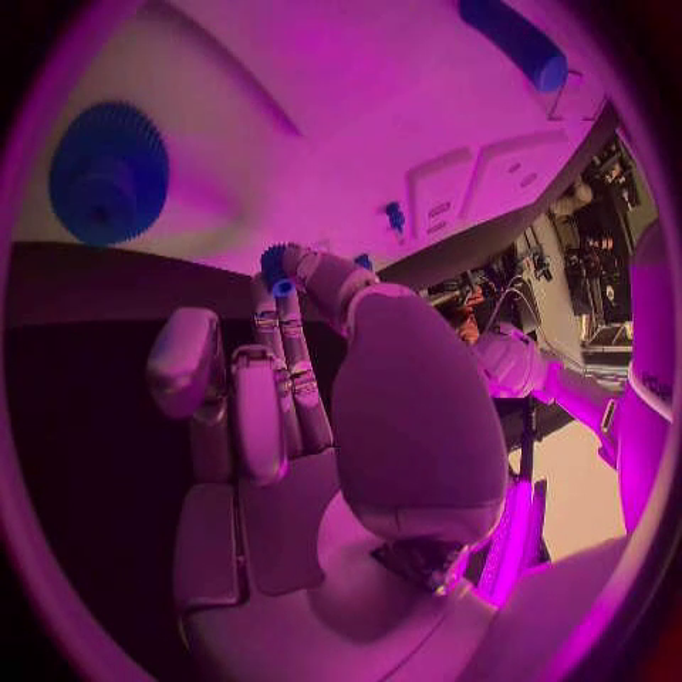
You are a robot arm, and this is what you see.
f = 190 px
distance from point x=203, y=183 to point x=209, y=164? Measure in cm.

1.1

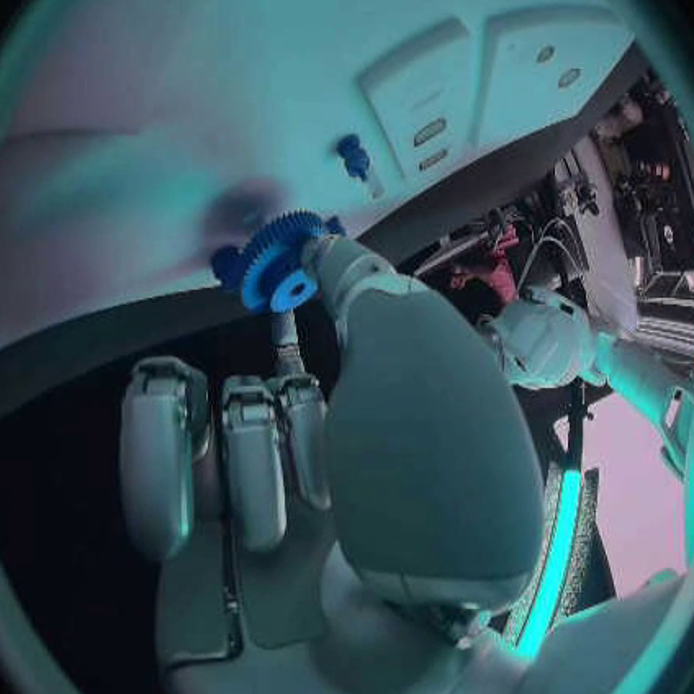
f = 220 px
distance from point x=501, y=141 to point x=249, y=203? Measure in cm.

22.4

